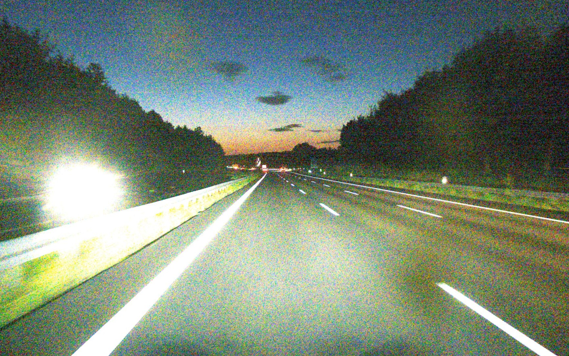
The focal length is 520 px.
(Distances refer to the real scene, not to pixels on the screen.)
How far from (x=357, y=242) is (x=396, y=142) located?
5766 centimetres

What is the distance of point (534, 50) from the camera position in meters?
36.1

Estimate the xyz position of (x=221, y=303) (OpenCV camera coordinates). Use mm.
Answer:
(-740, 1404, 6195)

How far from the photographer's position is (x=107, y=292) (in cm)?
660

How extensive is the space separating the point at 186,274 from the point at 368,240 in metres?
5.27

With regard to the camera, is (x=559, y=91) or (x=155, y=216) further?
(x=559, y=91)

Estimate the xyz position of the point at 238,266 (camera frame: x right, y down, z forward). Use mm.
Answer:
(-752, 1358, 8539)

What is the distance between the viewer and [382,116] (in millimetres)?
75765

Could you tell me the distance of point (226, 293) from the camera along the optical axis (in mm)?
6639

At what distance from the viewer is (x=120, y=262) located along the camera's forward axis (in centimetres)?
890

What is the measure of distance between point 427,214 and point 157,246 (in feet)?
38.5

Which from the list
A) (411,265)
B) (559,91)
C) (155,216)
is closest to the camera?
(411,265)

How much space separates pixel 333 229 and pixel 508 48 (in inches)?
1187

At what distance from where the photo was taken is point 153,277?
7.55 meters

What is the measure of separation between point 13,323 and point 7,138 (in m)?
52.9

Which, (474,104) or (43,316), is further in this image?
(474,104)

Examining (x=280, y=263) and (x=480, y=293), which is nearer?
(x=480, y=293)

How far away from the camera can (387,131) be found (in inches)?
2818

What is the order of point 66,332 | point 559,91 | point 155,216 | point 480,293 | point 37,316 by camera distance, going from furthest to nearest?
point 559,91 → point 155,216 → point 480,293 → point 37,316 → point 66,332

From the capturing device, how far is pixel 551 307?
20.3ft

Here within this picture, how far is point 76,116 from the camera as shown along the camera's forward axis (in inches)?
2696

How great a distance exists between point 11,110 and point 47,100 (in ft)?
32.9

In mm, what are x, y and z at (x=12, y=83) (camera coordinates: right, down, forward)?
(-25809, -8527, 49643)
